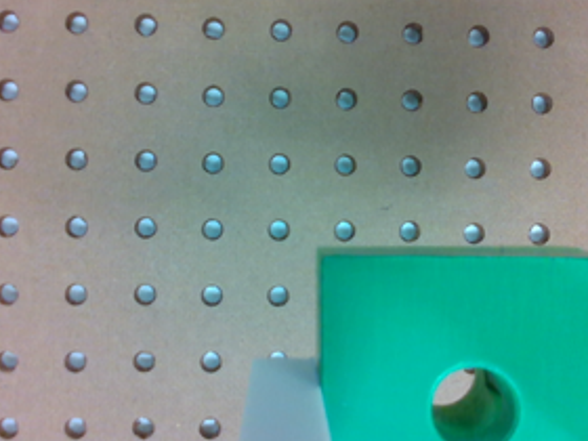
From the viewpoint of this photo, the surface at (162, 437) is twenty-five centimetres away.
The surface at (30, 238) is at a depth of twenty-four centimetres.
Looking through the camera, the surface at (536, 116) is about twenty-five centimetres away.
The range from the camera to the surface at (313, 68) is twenty-five centimetres.
